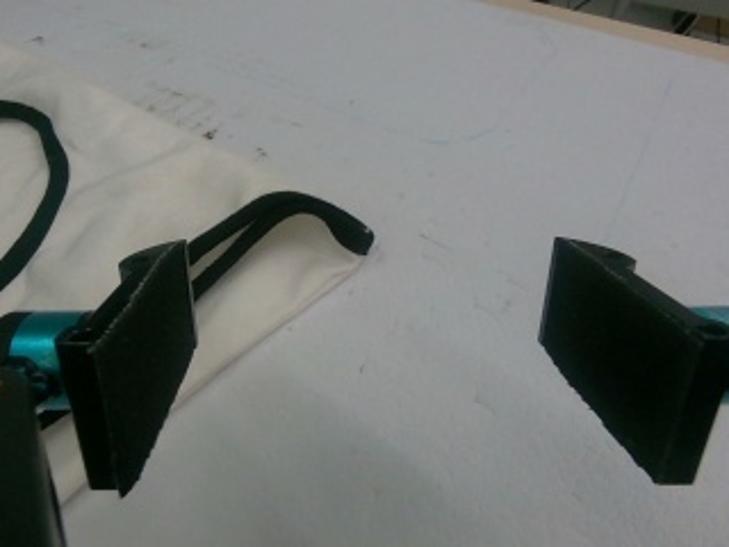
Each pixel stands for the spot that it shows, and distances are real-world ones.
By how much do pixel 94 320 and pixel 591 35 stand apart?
395mm

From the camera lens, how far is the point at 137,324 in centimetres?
7.6

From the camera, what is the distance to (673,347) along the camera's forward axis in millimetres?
74

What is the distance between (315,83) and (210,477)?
0.233 meters

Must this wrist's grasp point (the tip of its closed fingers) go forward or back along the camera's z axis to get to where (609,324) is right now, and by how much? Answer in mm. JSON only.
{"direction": "back", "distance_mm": 25}

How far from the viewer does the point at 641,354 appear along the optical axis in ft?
0.263

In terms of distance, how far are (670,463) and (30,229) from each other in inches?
8.70

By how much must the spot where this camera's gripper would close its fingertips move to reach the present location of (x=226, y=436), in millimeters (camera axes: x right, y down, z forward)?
(-39, 42, 32)

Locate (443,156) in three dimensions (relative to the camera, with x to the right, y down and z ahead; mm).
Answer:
(38, -58, 250)

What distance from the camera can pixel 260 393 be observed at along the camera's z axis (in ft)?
0.508

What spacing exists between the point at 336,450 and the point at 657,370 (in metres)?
0.094

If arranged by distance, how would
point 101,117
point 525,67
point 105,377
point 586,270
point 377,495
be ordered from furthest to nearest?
1. point 525,67
2. point 101,117
3. point 377,495
4. point 586,270
5. point 105,377

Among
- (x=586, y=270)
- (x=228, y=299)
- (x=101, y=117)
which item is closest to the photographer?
(x=586, y=270)

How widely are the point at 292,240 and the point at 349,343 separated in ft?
0.174

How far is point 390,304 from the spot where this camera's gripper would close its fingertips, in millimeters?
72

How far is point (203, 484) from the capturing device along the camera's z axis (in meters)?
0.134

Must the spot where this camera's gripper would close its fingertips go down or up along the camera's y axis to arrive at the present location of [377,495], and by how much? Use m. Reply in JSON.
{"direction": "down", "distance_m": 0.055}

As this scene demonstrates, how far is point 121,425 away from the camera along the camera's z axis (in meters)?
0.070

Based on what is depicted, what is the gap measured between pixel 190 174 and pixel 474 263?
13.4cm

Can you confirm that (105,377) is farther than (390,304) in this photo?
No

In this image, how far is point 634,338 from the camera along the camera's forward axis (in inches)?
3.21

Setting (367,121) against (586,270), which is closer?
(586,270)

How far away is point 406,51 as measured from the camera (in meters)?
0.330

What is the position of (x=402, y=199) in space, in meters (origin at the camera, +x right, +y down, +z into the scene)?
(0.016, -0.033, 0.225)

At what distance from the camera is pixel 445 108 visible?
0.925 ft

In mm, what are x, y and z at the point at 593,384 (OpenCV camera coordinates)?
(40, 20, 92)

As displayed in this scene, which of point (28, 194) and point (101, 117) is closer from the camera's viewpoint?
point (28, 194)
